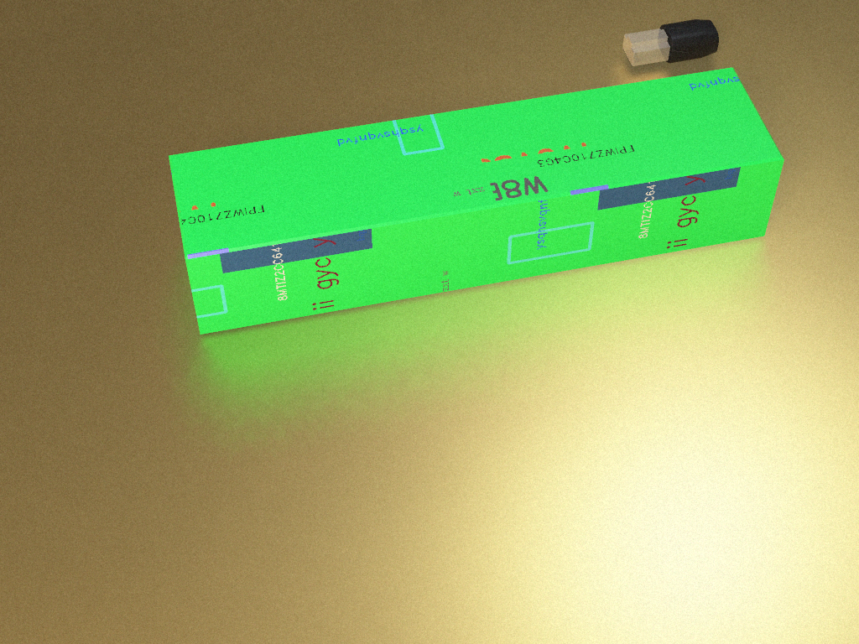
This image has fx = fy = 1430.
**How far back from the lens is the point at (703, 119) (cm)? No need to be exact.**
48 cm.

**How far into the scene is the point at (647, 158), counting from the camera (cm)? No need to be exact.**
47 cm.

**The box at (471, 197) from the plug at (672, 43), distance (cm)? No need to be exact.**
14 cm.

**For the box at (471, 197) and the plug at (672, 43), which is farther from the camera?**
The plug.

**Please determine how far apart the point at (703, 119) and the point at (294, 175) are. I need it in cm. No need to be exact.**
14 cm.

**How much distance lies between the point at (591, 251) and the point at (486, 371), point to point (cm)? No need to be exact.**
6 cm.

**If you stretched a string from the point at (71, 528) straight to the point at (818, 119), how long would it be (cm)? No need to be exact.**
31 cm.

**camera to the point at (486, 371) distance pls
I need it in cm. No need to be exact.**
46 cm.

